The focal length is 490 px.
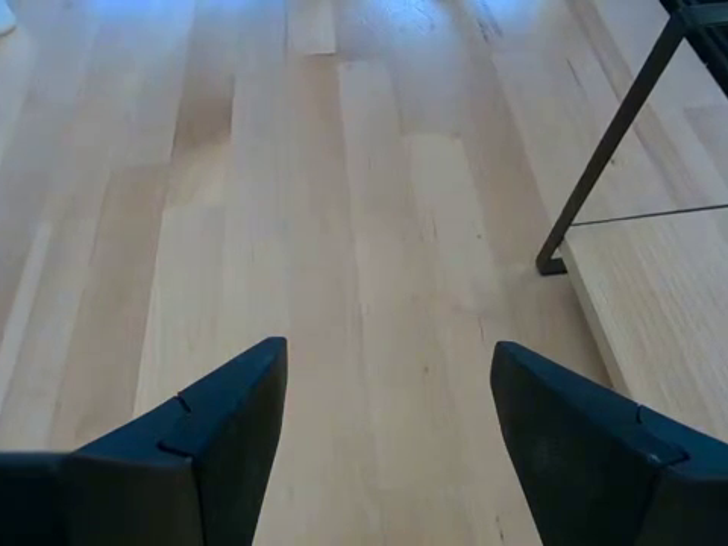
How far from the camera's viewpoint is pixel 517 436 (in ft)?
0.306

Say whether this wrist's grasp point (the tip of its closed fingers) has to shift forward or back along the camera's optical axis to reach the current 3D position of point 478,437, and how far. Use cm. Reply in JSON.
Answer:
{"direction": "forward", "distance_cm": 17.1}

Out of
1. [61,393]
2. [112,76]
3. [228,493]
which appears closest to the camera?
[228,493]

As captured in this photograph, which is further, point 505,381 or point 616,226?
point 616,226

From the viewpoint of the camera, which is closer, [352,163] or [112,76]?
[352,163]

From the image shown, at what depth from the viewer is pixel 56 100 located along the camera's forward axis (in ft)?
1.407

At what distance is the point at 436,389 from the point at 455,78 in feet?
0.941

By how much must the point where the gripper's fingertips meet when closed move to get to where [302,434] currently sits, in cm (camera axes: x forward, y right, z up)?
(17.1, -4.2, -7.3)

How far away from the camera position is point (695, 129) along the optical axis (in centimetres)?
40.7

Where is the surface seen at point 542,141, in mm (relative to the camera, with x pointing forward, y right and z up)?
(401, 143, 106)

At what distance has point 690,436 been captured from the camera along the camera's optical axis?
0.066 m

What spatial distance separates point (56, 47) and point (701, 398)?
0.590 m

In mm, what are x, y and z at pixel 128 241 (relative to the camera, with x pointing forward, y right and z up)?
(350, -171, 23)

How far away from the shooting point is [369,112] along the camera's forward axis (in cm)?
41.9

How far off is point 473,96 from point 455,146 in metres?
0.064

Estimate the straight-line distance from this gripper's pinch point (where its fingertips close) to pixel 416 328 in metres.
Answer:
0.209

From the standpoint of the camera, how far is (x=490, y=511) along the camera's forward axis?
261 millimetres

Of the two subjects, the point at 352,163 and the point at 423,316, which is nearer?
the point at 423,316

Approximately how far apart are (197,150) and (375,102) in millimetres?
156

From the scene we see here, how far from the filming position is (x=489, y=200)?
1.211ft

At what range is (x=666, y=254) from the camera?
11.41 inches

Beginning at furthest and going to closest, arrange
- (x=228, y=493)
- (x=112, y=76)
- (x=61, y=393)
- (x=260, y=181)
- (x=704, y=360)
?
(x=112, y=76) → (x=260, y=181) → (x=61, y=393) → (x=704, y=360) → (x=228, y=493)

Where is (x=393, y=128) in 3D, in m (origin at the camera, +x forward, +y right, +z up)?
(0.409, 0.024, 0.120)

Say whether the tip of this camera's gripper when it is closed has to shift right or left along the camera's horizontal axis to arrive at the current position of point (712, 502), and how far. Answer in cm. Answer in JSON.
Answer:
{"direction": "right", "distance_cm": 3.0}

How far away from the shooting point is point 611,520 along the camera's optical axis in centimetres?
6.7

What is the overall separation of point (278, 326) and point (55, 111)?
0.299 metres

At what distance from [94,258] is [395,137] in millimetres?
247
